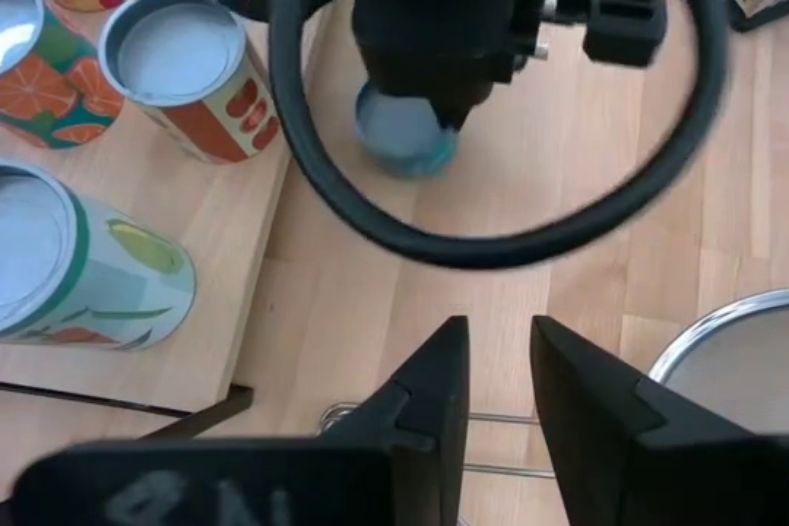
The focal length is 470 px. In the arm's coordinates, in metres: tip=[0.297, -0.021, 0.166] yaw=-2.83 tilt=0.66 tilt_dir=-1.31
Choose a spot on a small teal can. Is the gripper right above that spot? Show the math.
Small teal can: pixel (403, 136)
Going straight down, the gripper lands at: (465, 383)
Gap right in the image ≈ -0.040 m
Gap up in the image ≈ 0.144 m
Image right, in the arm's axes = (cos(yaw), sin(yaw)) = (cos(-2.83), sin(-2.83)) = (-0.952, -0.307)
Image up, in the arm's axes = (-sin(yaw), cos(yaw)) = (0.307, -0.952)
Move = gap right * image right + gap up * image up = -0.040 * (-0.952, -0.307) + 0.144 * (0.307, -0.952) = (0.082, -0.125) m
Goal = tip + move = (0.297, -0.021) + (0.082, -0.125) = (0.379, -0.146) m
Distance to move = sqrt(0.082^2 + (-0.125)^2) = 0.149 m
Lined up (within 0.02 m)? 0.149 >= 0.02, so no
